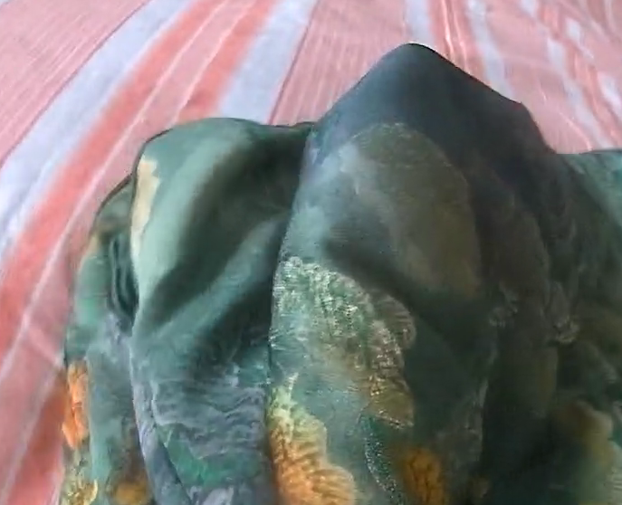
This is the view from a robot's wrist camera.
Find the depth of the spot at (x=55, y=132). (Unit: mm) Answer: 245
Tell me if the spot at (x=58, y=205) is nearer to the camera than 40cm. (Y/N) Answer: Y
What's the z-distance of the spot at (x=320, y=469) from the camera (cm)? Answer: 7.5
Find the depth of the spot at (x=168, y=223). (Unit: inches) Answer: 4.7
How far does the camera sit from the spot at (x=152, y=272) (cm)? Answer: 11.5
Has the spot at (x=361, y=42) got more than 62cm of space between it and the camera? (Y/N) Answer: N
